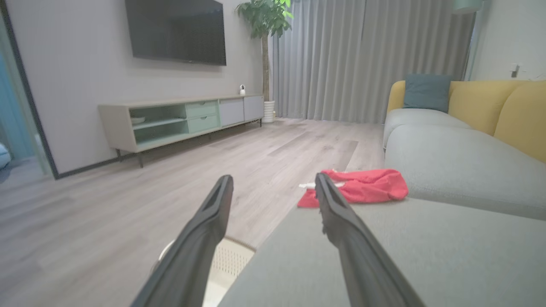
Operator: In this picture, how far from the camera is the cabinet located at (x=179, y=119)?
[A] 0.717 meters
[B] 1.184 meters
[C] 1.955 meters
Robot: C
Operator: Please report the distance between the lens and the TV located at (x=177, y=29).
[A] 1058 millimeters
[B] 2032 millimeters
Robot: B
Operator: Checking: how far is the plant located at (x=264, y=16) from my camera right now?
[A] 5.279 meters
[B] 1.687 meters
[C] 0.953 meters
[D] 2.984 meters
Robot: D
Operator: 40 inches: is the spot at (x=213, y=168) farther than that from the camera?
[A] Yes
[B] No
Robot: A
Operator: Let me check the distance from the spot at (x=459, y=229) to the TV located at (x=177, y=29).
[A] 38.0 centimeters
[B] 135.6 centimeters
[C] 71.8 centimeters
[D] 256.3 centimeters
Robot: D
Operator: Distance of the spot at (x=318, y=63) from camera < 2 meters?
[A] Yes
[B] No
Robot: B
